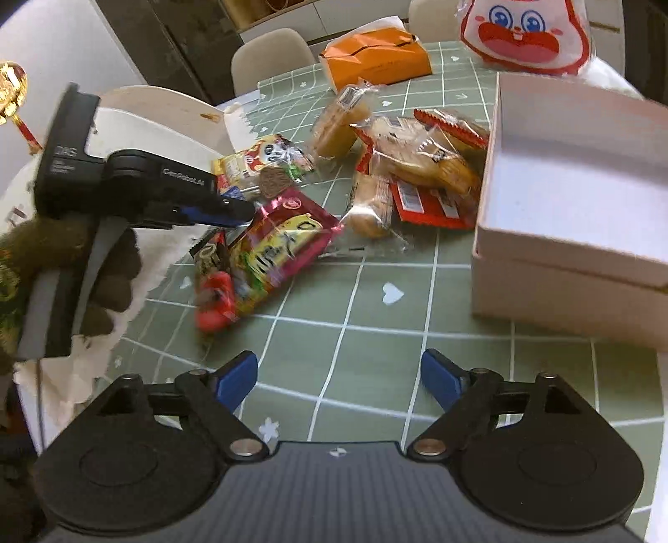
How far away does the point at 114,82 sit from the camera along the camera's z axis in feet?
4.08

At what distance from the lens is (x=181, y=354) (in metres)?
0.23

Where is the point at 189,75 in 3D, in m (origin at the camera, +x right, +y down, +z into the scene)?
(-0.862, -1.194, 1.359)

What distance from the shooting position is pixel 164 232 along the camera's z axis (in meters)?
0.31

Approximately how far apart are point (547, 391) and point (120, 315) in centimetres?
36.5

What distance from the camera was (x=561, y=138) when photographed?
206 millimetres

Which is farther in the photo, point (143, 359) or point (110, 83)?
point (110, 83)

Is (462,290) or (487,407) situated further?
(462,290)

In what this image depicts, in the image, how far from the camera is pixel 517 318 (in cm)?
14.8

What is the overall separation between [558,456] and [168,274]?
1.128ft

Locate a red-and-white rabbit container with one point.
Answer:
(526, 33)

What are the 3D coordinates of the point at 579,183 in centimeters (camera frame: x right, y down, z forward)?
(19.7, -8.0, 18.7)

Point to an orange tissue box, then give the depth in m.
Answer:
(375,54), 0.364 m

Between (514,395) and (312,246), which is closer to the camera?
(514,395)

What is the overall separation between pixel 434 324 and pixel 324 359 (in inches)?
2.66

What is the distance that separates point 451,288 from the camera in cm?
18.0

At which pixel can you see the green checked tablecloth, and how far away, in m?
(375, 301), 0.194 m

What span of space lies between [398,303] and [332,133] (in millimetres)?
173

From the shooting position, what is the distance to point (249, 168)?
0.31 m

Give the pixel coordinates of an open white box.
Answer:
(585, 176)

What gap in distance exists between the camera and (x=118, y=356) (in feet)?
0.84
